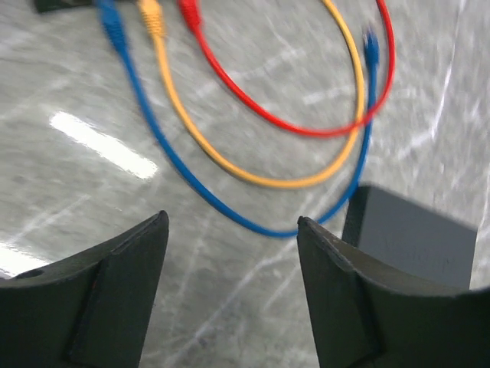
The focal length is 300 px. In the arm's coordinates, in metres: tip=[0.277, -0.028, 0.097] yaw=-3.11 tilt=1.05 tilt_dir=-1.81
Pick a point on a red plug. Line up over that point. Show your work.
Red plug: pixel (194, 17)
Going straight down, the gripper lands at: (188, 219)
Gap right in the picture ≈ -0.005 m
Gap up in the picture ≈ 0.150 m
Picture right, in the arm's axes = (cos(yaw), sin(yaw)) = (cos(-3.11), sin(-3.11)) = (-1.000, -0.032)
Picture up, in the arm's axes = (-sin(yaw), cos(yaw)) = (0.032, -1.000)
Move = gap right * picture right + gap up * picture up = -0.005 * (-1.000, -0.032) + 0.150 * (0.032, -1.000) = (0.010, -0.150) m
Goal = tip + move = (0.277, -0.028) + (0.010, -0.150) = (0.287, -0.178) m
Distance to move = sqrt(0.010^2 + (-0.150)^2) = 0.150 m
Lined up before moving (within 0.02 m)? 0.150 >= 0.02, so no
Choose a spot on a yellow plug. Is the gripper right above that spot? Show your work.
Yellow plug: pixel (154, 11)
Going straight down, the gripper lands at: (188, 219)
Gap right in the picture ≈ -0.034 m
Gap up in the picture ≈ 0.146 m
Picture right, in the arm's axes = (cos(yaw), sin(yaw)) = (cos(-3.11), sin(-3.11)) = (-1.000, -0.032)
Picture up, in the arm's axes = (-sin(yaw), cos(yaw)) = (0.032, -1.000)
Move = gap right * picture right + gap up * picture up = -0.034 * (-1.000, -0.032) + 0.146 * (0.032, -1.000) = (0.039, -0.145) m
Goal = tip + move = (0.277, -0.028) + (0.039, -0.145) = (0.316, -0.173) m
Distance to move = sqrt(0.039^2 + (-0.145)^2) = 0.150 m
Lined up (within 0.02 m)? 0.150 >= 0.02, so no
